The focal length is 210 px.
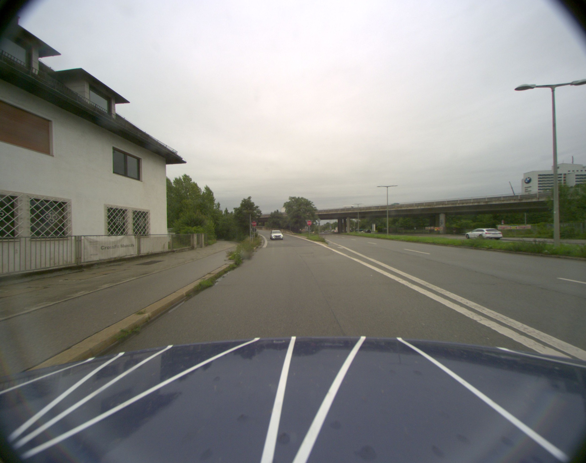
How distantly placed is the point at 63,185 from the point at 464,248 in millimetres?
22008

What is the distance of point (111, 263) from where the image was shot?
8.22 metres

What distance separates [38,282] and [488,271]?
46.7 feet

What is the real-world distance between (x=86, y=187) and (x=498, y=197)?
63.0 m

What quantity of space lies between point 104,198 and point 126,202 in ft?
3.73

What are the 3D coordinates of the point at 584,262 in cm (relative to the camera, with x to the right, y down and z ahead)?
(1113, 110, 788)

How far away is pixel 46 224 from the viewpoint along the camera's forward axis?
28.9ft

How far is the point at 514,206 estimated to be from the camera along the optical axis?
43.4 meters

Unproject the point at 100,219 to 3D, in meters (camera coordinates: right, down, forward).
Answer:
(-9.26, -0.67, 9.84)

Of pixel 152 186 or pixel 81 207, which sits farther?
pixel 152 186

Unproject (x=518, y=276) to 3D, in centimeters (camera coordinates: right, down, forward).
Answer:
(712, 134, 652)

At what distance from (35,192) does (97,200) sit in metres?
2.14

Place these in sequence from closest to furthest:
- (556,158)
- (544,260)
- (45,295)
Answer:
(45,295) < (544,260) < (556,158)

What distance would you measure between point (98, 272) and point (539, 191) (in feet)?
207

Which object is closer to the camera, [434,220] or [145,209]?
[145,209]

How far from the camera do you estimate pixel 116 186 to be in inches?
418

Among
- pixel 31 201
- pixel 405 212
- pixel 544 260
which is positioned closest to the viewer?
pixel 31 201

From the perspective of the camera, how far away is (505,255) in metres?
10.7

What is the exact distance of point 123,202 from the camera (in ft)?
36.3

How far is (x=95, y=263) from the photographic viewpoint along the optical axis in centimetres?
759

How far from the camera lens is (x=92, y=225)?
31.3 feet

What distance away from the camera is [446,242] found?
16.1 m

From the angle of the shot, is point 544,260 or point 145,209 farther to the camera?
point 145,209
